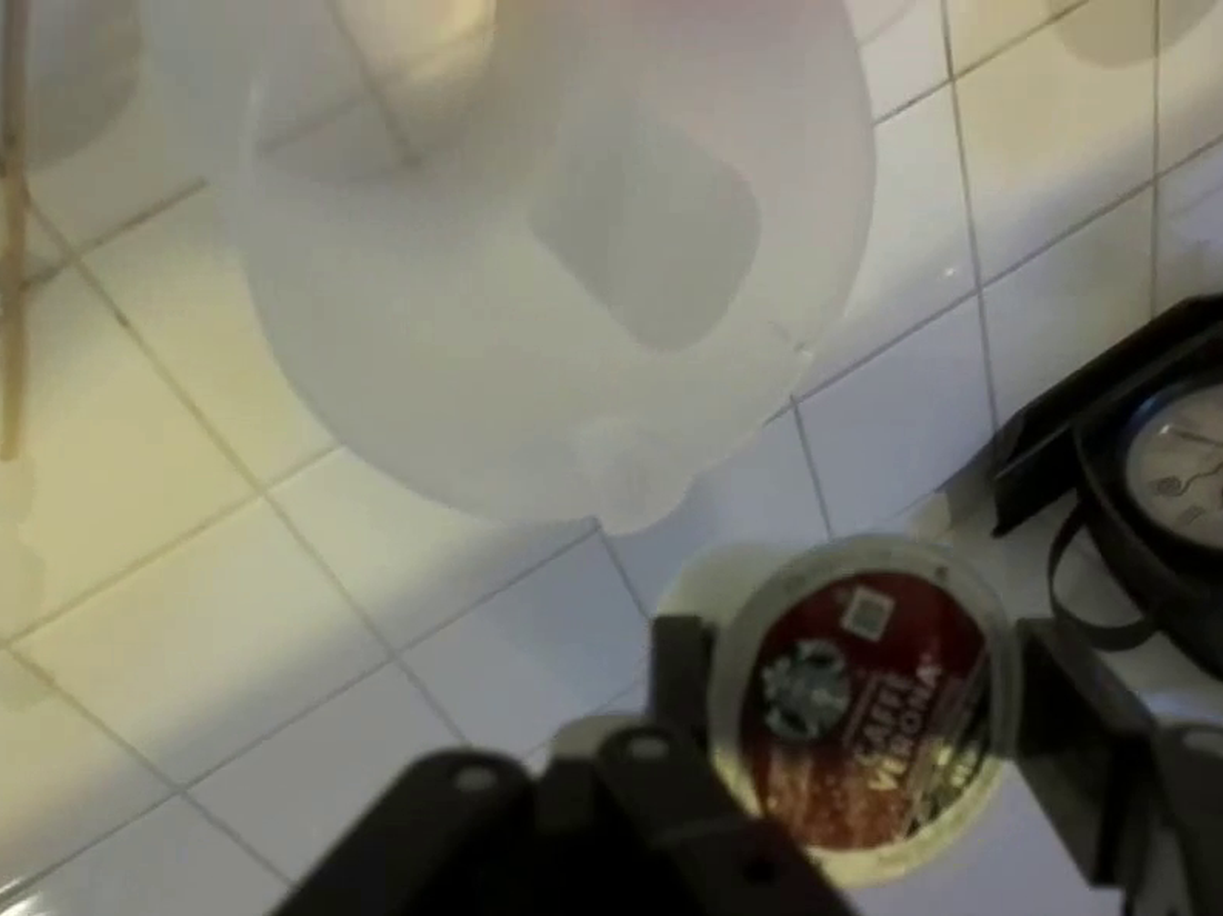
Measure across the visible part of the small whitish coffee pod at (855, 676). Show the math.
Physical size ≈ 4.8 cm
Endpoints: (813, 551), (919, 867)
Apparent size = √((919 - 813)² + (867 - 551)²) = 333 px
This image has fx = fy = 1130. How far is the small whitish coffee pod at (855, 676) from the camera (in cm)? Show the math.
Distance from the camera = focal length × physical size / apparent size = 1130 × 4.8 / 333 = 16.3 cm
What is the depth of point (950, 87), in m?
0.484
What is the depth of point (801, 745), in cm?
15.6
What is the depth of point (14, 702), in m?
0.446
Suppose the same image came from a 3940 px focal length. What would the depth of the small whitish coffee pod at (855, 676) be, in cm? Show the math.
Distance from the camera = focal length × physical size / apparent size = 3940 × 4.8 / 333 = 56.8 cm
